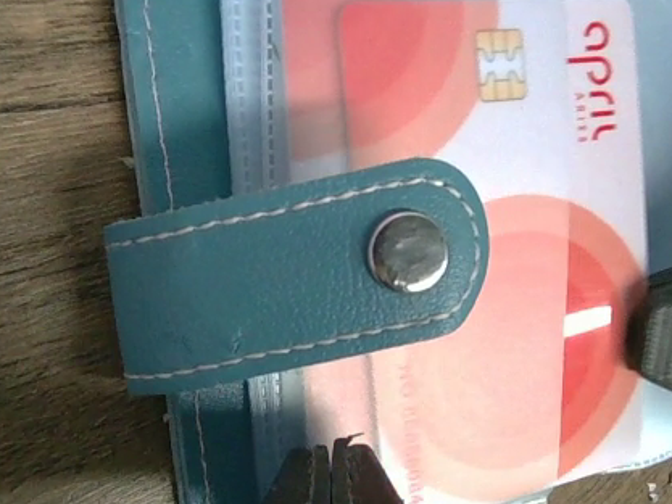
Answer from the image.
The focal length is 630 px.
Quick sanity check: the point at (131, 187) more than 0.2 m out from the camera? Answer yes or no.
No

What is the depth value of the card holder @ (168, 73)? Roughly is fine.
9 cm

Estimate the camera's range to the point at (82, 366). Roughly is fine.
8 cm

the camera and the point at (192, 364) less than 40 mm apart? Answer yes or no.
No

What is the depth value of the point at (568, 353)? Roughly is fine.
11 cm

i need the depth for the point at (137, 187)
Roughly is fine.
9 cm

